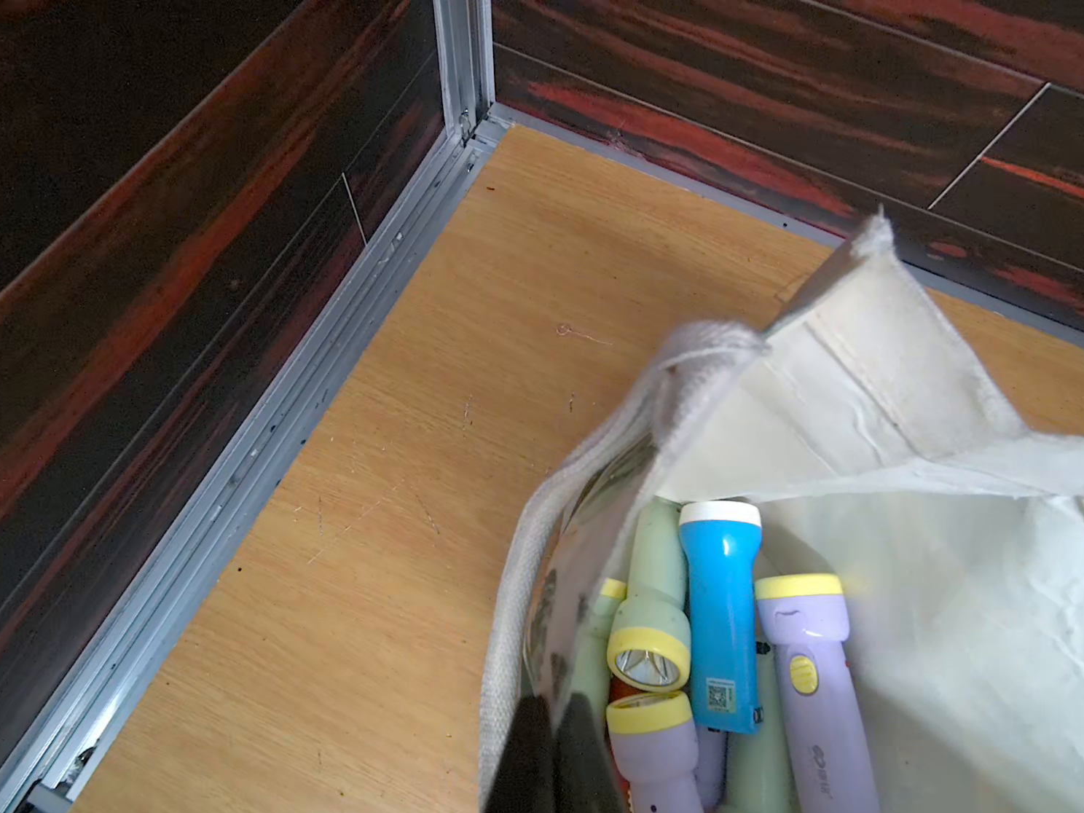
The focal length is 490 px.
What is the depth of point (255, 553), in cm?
34.5
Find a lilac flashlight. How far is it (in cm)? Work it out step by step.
Location: (801, 605)
Opposite edges: (784, 720), (857, 708)
Size in the image = sqrt((857 - 784)**2 + (720 - 708)**2) = 74 px
Actual size ~ 3.3 cm
Distance from the camera = focal length * actual size / size in the image = 490 * 3.3 / 74 = 21.9 cm
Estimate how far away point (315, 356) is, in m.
0.431
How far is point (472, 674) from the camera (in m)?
0.322
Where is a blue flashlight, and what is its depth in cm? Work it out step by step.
Location: (719, 526)
Opposite edges: (690, 617), (755, 617)
Size in the image = 755 - 690 = 65 px
Actual size ~ 3.1 cm
Distance from the camera = focal length * actual size / size in the image = 490 * 3.1 / 65 = 23.4 cm
